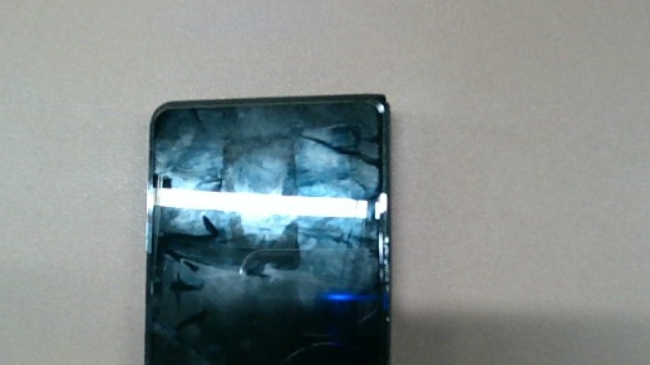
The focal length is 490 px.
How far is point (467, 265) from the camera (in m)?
0.15
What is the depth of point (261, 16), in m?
0.16
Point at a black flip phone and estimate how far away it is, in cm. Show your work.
Location: (269, 242)
Edge pixels: (147, 317), (388, 317)
Size in pixels = 388 - 147 = 241 px
Physical size ~ 7.0 cm
Depth = focal length * physical size / size in pixels = 490 * 7.0 / 241 = 14.2 cm
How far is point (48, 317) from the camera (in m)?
0.16
